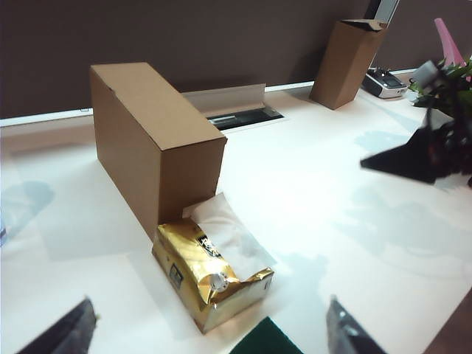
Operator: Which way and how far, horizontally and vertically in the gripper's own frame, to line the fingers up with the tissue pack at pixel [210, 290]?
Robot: left: 2.9 cm, then down: 21.5 cm
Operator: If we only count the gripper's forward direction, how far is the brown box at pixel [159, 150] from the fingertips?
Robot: about 27.9 cm
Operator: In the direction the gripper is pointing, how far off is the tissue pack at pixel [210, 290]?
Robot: about 20.4 cm
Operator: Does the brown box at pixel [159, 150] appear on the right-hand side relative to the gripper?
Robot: no
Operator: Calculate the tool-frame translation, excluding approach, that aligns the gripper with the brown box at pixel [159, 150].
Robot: left: 8.7 cm, then down: 7.6 cm
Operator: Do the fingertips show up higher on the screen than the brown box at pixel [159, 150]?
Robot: no
